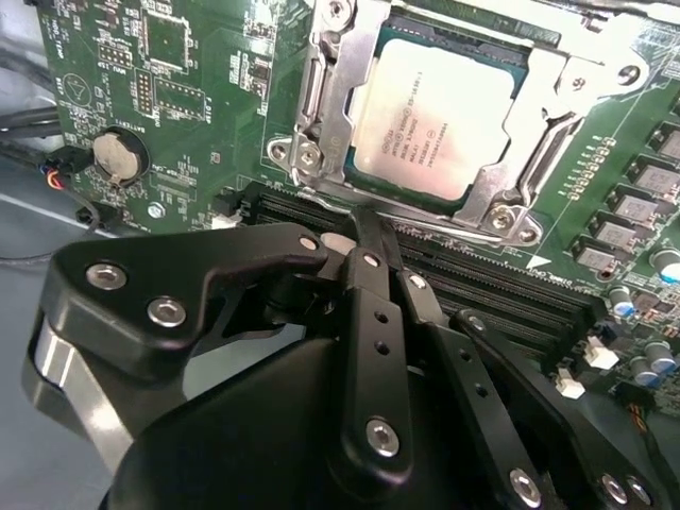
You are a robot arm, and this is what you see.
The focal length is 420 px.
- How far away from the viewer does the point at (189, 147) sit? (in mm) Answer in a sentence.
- In camera coordinates, the point at (189, 147) has a depth of 167 millimeters.
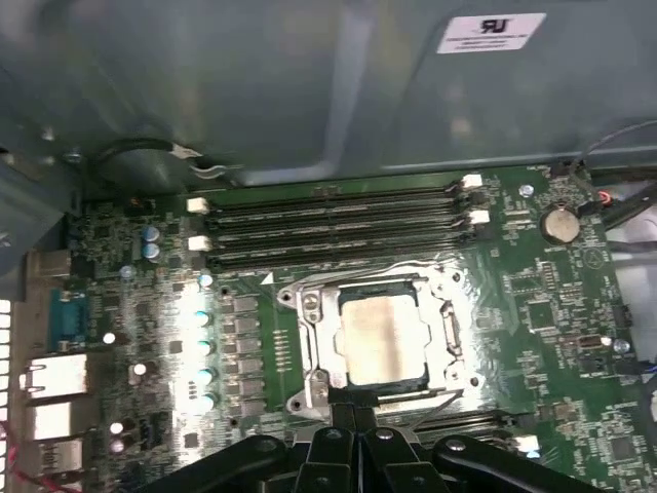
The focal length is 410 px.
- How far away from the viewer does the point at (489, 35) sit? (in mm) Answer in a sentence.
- In camera coordinates, the point at (489, 35) has a depth of 133 millimeters.
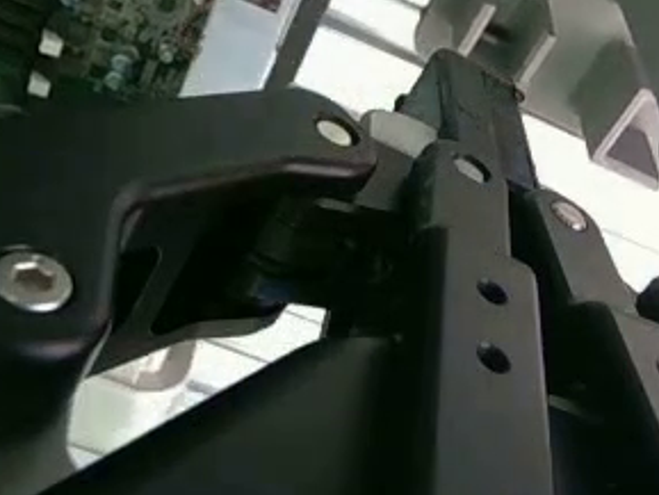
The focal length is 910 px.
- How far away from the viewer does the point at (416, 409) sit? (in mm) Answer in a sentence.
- In camera coordinates, the point at (416, 409) has a depth of 76 millimeters.
